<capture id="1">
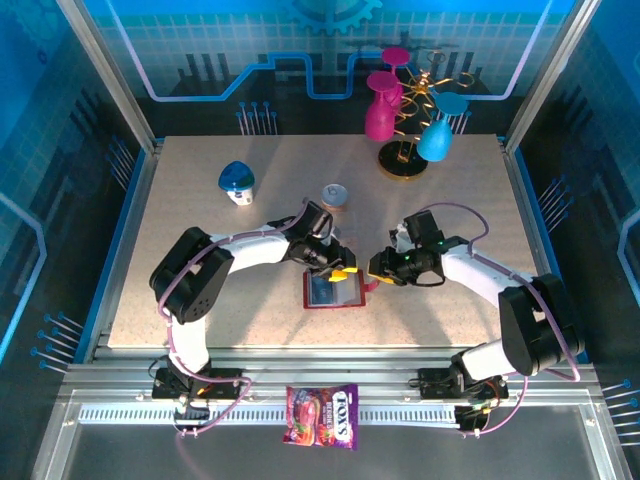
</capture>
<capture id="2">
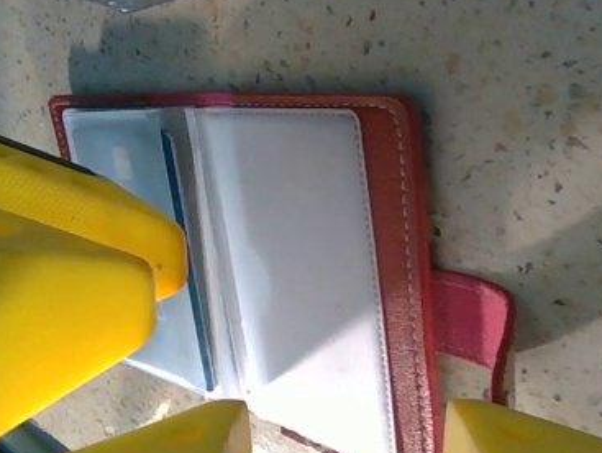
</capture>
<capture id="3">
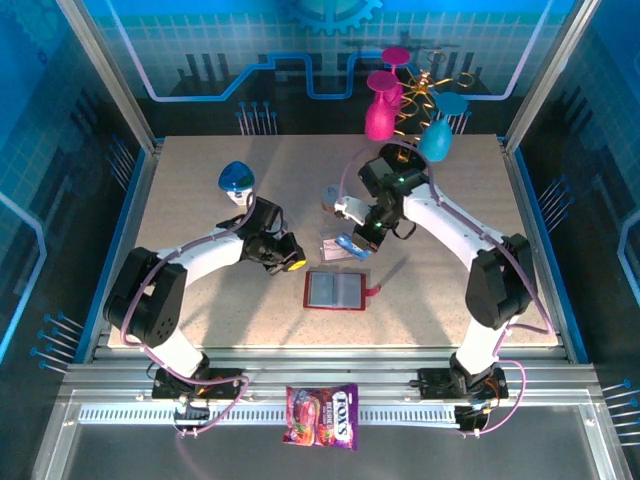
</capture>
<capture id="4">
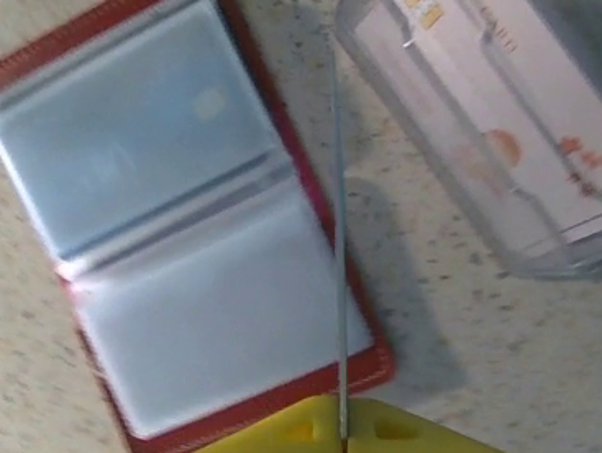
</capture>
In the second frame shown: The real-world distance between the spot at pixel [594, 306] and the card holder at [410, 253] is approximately 4 centimeters.
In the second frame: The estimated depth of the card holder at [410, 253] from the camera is 14 centimeters.
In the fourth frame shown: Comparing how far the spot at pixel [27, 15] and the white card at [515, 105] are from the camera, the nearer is the white card at [515, 105].
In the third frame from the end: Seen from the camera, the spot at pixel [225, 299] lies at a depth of 19 centimeters.
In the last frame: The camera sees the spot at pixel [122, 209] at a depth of 23 centimeters.
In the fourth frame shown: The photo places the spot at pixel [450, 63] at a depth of 18 centimeters.
